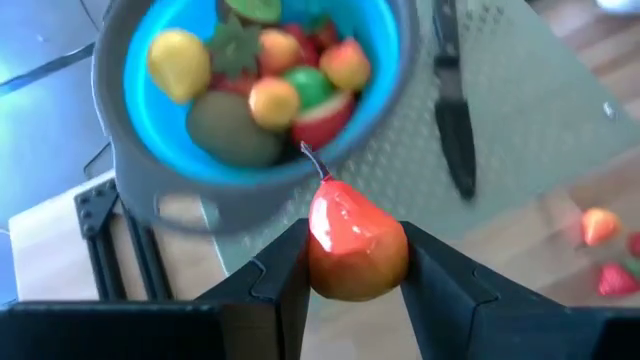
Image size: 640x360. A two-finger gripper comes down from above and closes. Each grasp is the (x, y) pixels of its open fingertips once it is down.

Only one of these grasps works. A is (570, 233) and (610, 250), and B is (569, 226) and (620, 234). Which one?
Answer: B

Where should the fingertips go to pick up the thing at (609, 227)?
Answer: [[567, 226], [622, 230]]

